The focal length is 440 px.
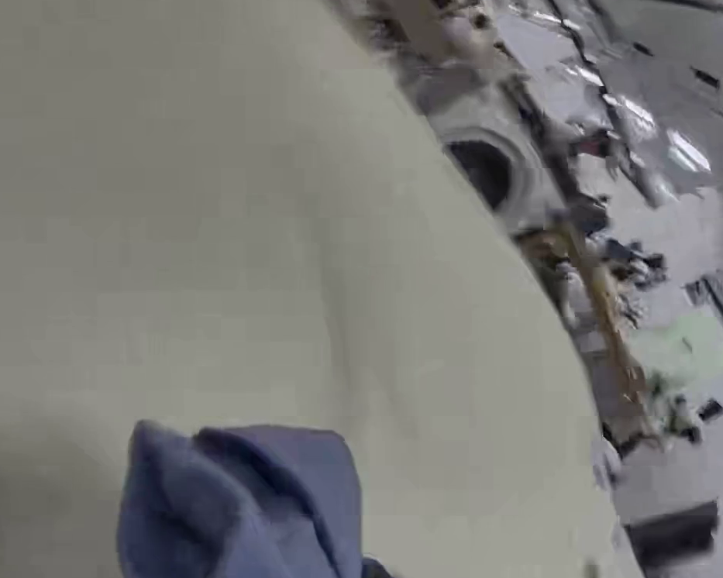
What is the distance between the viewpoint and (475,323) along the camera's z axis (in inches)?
24.57

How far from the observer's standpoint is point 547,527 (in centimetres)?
55.2

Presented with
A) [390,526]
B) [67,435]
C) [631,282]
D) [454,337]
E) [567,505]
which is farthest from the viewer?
[631,282]

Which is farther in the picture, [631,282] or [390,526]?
[631,282]

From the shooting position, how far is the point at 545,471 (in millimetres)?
639

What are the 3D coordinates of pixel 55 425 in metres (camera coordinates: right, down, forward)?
(-0.129, 0.053, 0.150)

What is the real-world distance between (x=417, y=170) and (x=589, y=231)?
1.88 m

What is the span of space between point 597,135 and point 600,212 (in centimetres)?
76.6

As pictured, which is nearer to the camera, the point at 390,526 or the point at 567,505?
the point at 390,526

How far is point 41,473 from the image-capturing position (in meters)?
0.14

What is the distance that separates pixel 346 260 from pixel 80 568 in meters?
0.32

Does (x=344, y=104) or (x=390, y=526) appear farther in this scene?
(x=344, y=104)

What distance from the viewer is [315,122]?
19.53 inches

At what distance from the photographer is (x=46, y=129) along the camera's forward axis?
20.2cm

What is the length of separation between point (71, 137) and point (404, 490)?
34.4cm

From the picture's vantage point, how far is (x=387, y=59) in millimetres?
1890

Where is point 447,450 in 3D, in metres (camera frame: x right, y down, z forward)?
(0.087, 0.156, 0.409)

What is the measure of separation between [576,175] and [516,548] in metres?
1.52

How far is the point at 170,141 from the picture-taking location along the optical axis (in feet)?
0.93

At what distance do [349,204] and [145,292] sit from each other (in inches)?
10.97

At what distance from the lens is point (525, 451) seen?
1.928ft

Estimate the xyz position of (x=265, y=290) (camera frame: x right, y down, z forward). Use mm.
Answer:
(-65, 0, 297)

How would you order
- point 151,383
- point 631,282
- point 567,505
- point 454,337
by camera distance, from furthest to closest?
point 631,282 → point 567,505 → point 454,337 → point 151,383
